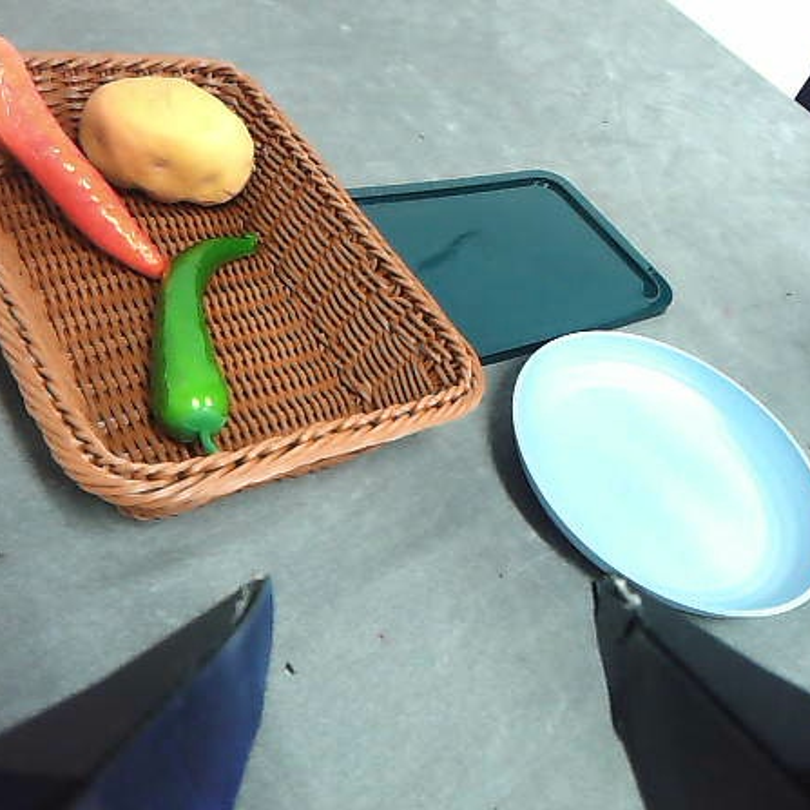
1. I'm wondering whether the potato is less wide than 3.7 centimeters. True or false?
false
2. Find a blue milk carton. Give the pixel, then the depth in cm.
blue milk carton not visible
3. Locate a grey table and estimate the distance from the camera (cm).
(424, 689), 34.7 centimeters
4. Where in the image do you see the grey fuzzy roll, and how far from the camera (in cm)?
no grey fuzzy roll visible
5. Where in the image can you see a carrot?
(40, 144)
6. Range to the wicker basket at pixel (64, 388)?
30.6 centimeters
